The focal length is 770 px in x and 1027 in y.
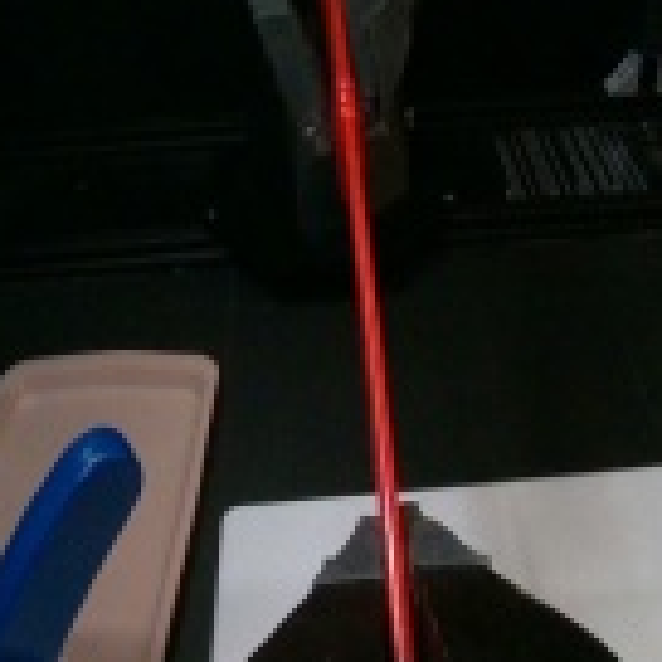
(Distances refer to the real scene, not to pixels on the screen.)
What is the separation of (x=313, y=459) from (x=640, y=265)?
285 millimetres

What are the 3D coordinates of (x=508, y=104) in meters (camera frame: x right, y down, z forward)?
(0.166, -0.156, 0.718)

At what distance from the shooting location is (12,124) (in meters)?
0.752

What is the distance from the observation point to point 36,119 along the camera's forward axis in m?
0.751

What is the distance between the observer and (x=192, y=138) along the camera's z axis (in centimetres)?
73.0

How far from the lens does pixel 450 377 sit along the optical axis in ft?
1.624

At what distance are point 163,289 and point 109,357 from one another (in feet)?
0.256

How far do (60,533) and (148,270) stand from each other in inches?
15.58

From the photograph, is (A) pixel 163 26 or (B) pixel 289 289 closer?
(B) pixel 289 289

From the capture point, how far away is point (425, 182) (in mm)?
649

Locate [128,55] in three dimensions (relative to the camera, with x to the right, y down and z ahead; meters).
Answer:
(-0.183, -0.186, 0.727)

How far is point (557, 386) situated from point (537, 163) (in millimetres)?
229

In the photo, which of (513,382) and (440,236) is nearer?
(513,382)

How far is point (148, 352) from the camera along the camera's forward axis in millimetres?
530

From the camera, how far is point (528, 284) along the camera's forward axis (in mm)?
557

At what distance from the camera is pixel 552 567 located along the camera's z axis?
386 millimetres

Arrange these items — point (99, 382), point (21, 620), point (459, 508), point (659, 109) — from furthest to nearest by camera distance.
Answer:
point (659, 109) > point (99, 382) > point (459, 508) > point (21, 620)

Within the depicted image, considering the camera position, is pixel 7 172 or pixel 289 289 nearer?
pixel 289 289

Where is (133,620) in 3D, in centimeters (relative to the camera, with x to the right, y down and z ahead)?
(-9.8, 10.9, 37.8)

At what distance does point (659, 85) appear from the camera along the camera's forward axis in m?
0.705

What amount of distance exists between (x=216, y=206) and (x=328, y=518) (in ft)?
0.874

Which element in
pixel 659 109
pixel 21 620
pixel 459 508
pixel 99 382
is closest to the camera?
pixel 21 620

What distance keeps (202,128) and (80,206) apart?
0.425ft
